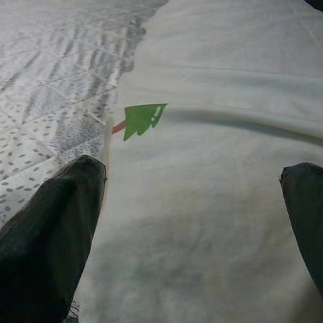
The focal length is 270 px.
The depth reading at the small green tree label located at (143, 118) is 0.231 m.
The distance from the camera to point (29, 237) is 0.060 m.
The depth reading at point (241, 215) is 0.171 m.
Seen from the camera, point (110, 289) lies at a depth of 0.201 m.
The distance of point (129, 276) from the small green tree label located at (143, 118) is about 0.124 m.
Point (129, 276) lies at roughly 0.197 m from the camera.
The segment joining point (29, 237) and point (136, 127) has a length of 0.177 m.
